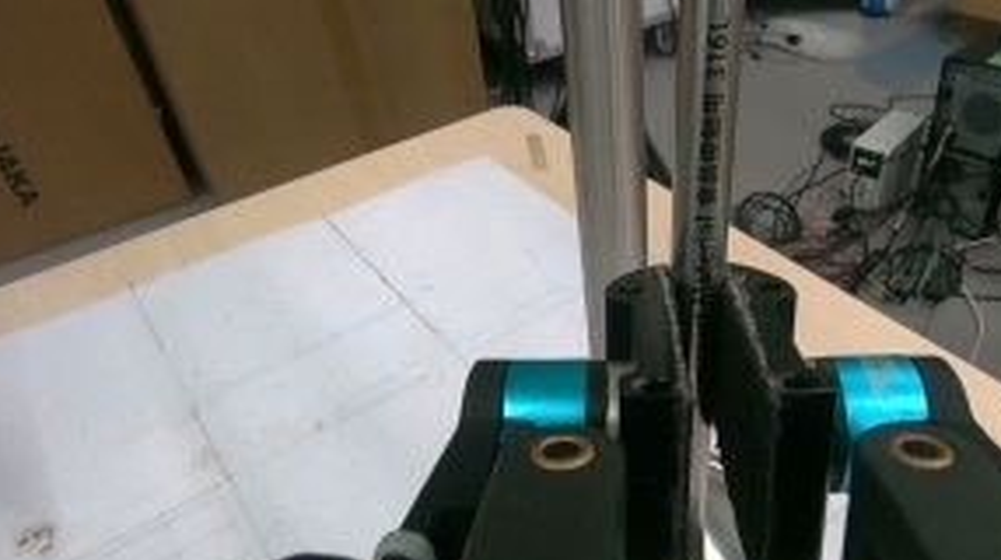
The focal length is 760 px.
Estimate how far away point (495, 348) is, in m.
0.428
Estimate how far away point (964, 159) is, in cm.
154.9
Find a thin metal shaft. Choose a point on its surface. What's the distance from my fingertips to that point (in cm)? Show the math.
Where the fingertips would meet: pixel (675, 347), depth: about 11.2 cm
Thin metal shaft: pixel (607, 117), depth: about 17.7 cm
Forward = object depth - fingertip depth = 17.7 - 11.2 = 6.5 cm
Right of the fingertips: about -1.1 cm
Down from the fingertips: about -5.0 cm
Straight-line distance = sqrt(forward^2 + right^2 + down^2) = sqrt(6.5^2 + (-1.1)^2 + (-5.0)^2) = 8.3 cm
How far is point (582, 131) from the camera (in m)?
0.182
